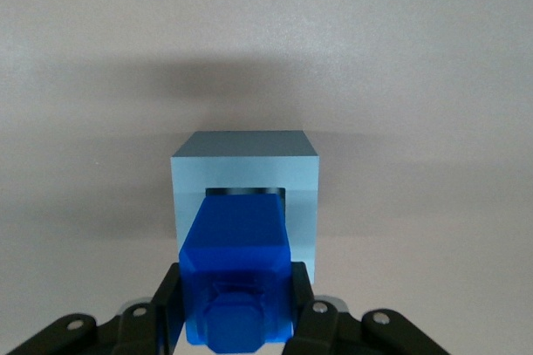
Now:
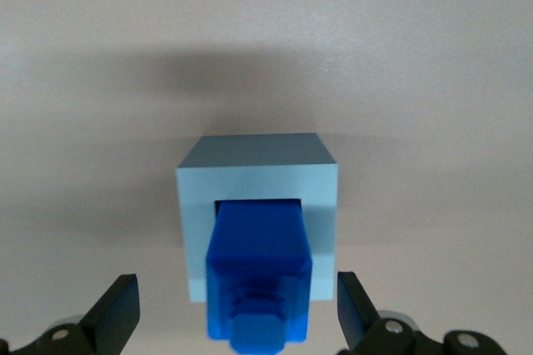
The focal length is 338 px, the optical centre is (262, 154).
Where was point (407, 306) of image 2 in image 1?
[396, 297]
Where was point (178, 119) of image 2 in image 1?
[177, 118]
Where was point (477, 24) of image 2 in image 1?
[456, 29]
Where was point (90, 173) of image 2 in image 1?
[94, 169]
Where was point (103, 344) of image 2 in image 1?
on the gripper
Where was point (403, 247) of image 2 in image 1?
[391, 239]
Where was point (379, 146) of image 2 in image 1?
[366, 144]
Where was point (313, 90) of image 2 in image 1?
[303, 90]
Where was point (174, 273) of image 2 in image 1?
hidden
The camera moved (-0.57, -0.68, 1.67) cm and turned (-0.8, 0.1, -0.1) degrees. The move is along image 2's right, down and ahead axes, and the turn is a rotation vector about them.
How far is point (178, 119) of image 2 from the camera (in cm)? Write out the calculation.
Same point in image 1: (177, 118)
Lens distortion: small
With the camera's turn undone = (177, 118) rotated by (0.8, -0.1, 0.1) degrees = (176, 113)
Shift in y = 113 - 119 = -6 px, too small to triangulate
Depth by eye: about 26.4 cm
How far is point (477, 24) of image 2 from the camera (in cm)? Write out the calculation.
Same point in image 1: (456, 29)
Lens distortion: small
With the camera's turn undone = (456, 29) rotated by (0.8, -0.1, 0.1) degrees = (456, 24)
Shift in x = 456 - 477 = -21 px
Pixels from centre = 456 - 262 = 194 px
Depth = (focal length * move right - pixels from centre * move ahead) / shift = (338 * (-0.57) - 194 * 1.67) / (-21) = (-192.66 - 323.98) / (-21) = -516.64 / (-21) = 24.6 cm
